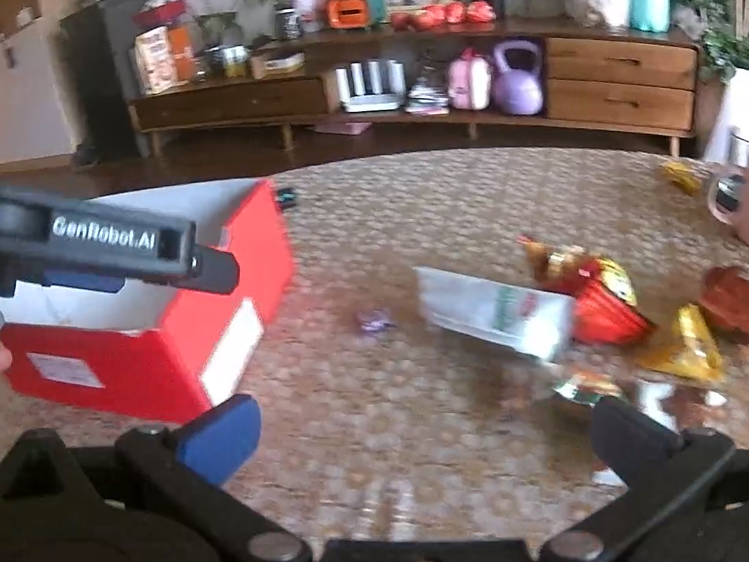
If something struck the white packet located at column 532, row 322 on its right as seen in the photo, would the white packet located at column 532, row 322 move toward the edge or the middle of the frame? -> the middle
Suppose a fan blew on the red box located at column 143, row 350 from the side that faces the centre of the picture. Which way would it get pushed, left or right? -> left
